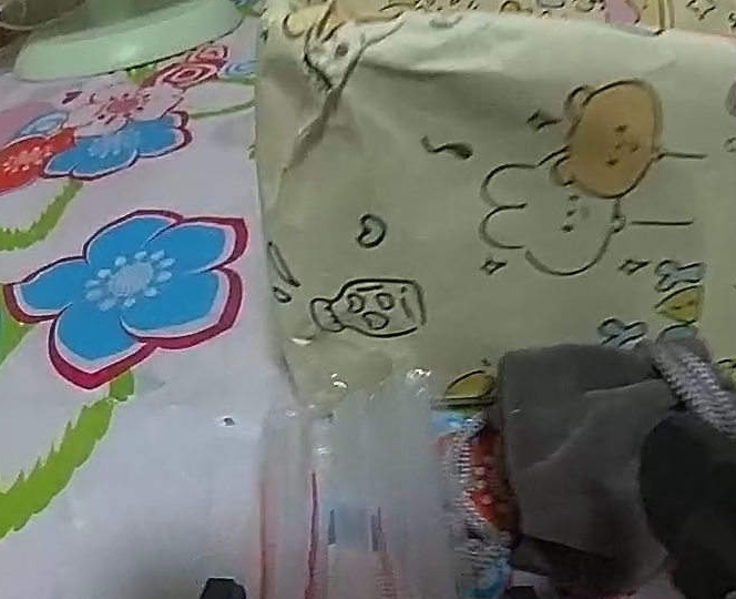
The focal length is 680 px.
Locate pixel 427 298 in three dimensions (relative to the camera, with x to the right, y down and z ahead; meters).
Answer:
(0.012, 0.000, 0.139)

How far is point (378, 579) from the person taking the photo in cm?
11.2

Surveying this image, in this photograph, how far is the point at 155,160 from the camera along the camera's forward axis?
294 mm

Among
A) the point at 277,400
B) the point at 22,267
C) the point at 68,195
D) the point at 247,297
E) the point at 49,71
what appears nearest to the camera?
the point at 277,400

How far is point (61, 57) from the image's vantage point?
416mm

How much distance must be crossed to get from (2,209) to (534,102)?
0.247 meters

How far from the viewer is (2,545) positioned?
14.1 centimetres

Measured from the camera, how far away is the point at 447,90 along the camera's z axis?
11.1cm

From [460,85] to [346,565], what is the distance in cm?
8.5

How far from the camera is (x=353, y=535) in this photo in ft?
0.390

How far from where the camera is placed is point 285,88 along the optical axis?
0.112m

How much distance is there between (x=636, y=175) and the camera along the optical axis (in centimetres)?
12.4

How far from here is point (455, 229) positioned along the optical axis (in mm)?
129

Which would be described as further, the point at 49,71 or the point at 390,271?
the point at 49,71

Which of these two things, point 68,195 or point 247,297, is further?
point 68,195

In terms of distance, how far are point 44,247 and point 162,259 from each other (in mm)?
54

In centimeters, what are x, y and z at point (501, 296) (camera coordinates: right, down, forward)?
(2.8, -0.1, 14.2)

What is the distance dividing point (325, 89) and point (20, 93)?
385mm

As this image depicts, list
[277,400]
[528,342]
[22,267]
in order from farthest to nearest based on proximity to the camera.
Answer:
1. [22,267]
2. [277,400]
3. [528,342]

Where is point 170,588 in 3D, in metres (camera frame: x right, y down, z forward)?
(-0.043, 0.061, 0.133)

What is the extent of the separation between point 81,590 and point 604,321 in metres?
0.132
